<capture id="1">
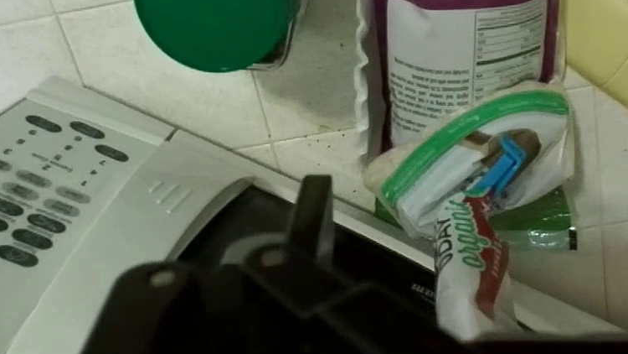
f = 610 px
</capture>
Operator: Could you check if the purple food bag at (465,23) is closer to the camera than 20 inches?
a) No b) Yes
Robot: b
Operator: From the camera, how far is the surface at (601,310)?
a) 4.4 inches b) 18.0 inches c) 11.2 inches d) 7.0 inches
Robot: b
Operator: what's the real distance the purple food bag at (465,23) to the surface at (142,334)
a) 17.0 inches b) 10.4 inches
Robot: b
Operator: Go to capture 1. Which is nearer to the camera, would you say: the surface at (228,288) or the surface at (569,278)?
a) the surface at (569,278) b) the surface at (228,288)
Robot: b
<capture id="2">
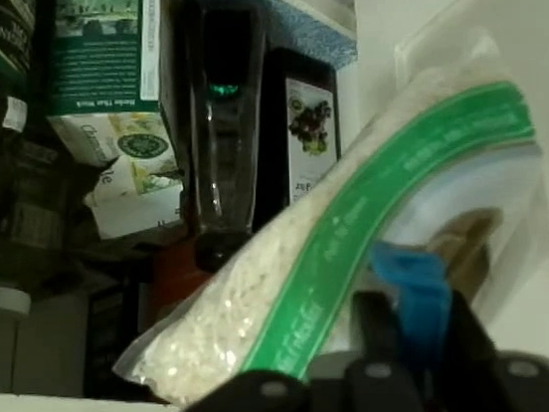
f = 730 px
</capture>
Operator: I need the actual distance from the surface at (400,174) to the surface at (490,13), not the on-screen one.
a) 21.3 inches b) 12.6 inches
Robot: b
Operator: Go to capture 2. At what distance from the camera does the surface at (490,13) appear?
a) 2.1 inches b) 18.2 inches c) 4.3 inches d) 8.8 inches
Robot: b
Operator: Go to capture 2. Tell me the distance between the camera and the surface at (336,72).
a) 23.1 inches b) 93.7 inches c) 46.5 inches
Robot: a
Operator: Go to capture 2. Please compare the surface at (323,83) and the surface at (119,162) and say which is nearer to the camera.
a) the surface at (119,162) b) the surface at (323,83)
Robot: a
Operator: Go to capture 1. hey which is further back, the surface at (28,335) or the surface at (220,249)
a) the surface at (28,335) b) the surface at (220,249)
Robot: b
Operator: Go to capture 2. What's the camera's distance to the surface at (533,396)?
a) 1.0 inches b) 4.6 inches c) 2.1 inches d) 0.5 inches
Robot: b
